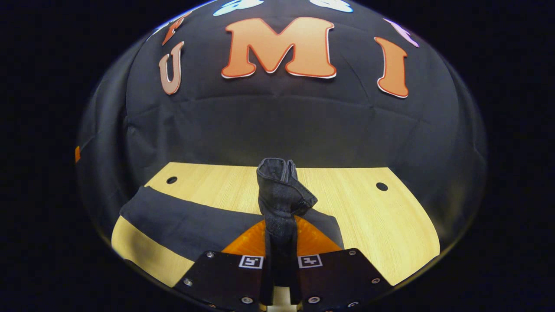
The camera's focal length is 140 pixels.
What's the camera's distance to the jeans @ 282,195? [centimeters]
13.2 cm
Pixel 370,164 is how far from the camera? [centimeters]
52.9 cm
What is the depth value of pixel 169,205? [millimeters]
330 mm
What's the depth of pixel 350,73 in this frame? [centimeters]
30.9 cm
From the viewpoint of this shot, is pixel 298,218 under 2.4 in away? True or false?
False
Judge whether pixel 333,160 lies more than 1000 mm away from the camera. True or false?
False
